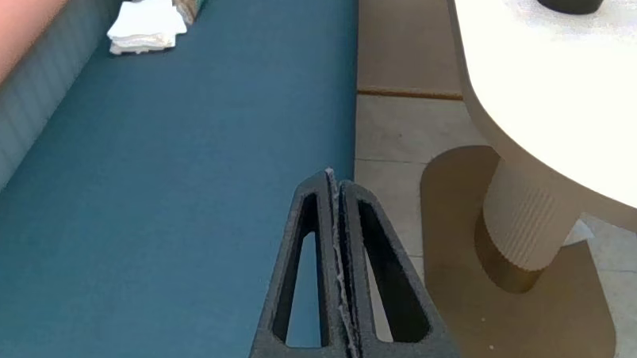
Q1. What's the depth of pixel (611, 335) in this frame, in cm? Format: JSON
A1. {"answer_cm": 106.1}

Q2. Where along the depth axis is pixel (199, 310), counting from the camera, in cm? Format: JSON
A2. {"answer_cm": 57.1}

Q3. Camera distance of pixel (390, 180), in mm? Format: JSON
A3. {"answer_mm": 1409}

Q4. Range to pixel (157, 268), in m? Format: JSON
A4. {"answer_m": 0.610}

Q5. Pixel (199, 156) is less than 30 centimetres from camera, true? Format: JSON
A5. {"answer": false}

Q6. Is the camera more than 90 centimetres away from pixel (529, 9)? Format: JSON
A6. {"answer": false}

